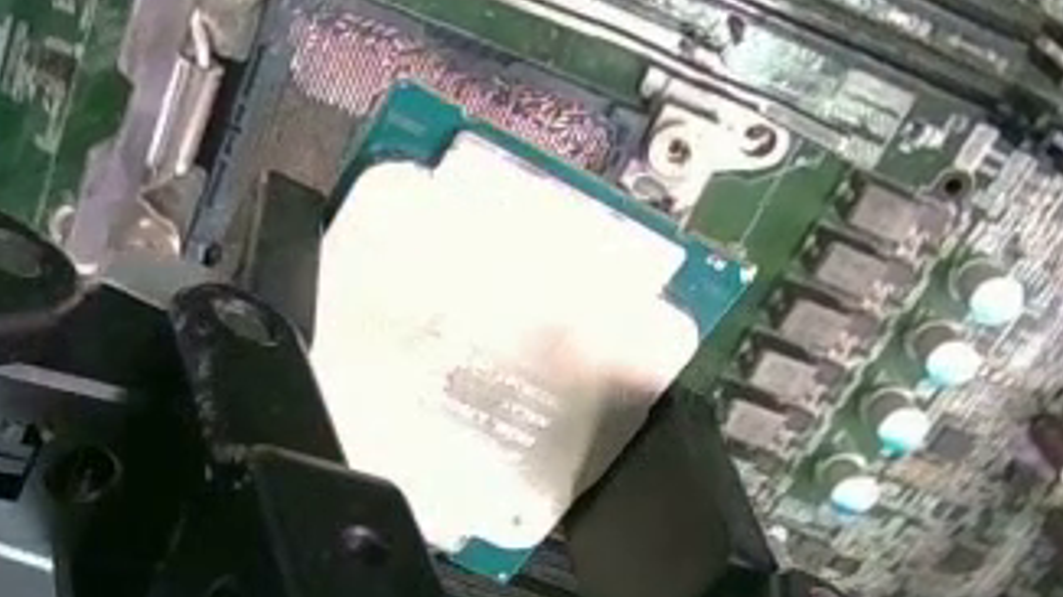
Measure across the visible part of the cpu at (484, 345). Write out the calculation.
Actual span ~ 4.2 cm
Edges: (319, 247), (630, 432)
Span in pixels = sqrt((630 - 319)**2 + (432 - 247)**2) = 362 px
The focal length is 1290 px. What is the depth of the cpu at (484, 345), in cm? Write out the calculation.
Distance = focal length * actual span / span in pixels = 1290 * 4.2 / 362 = 15.0 cm
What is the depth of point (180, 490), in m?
0.100
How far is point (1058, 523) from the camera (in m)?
0.232
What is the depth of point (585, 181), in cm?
13.8
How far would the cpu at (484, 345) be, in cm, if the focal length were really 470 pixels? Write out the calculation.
Distance = focal length * actual span / span in pixels = 470 * 4.2 / 362 = 5.5 cm
